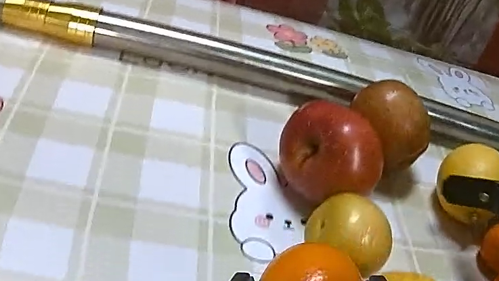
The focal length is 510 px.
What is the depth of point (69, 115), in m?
0.295
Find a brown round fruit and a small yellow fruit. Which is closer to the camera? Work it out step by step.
Brown round fruit: pixel (388, 104), depth ≈ 33.0 cm
Small yellow fruit: pixel (347, 221), depth ≈ 26.1 cm
Comparison: 26.1 < 33.0
Closer to the camera: small yellow fruit
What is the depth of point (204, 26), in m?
0.436
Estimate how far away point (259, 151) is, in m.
0.337
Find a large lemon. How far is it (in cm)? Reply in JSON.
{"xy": [475, 159], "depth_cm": 33.9}
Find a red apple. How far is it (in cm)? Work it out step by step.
Location: (328, 147)
Opposite edges: (279, 159), (378, 139)
Apparent span = √((378 - 279)² + (159 - 139)²) = 101 px
Actual span ≈ 6.1 cm
Depth = focal length · actual span / apparent span = 510 · 6.1 / 101 = 30.8 cm
